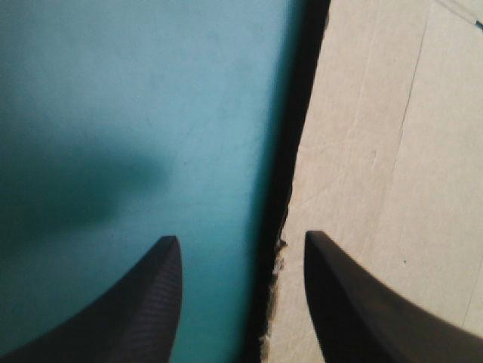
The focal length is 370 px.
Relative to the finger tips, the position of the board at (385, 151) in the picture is higher.
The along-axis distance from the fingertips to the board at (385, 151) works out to 4.5 in.
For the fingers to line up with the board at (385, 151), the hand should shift 3.5 in to the right.
